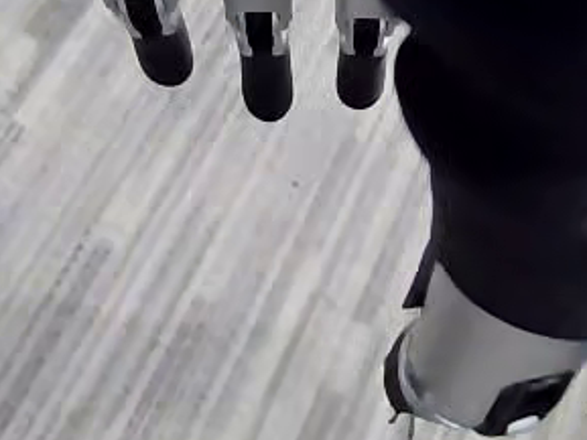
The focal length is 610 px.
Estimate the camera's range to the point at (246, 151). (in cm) 68.6 cm.
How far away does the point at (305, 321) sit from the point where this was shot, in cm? 70.7 cm.
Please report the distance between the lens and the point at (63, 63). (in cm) 61.8 cm.
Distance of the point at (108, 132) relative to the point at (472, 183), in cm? 59.5 cm.
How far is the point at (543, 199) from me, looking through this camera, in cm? 7.5 cm.
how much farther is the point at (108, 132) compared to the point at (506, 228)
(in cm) 54.8 cm.
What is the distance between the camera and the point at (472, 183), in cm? 8.1 cm.
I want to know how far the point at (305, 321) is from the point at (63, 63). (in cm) 37.2 cm.
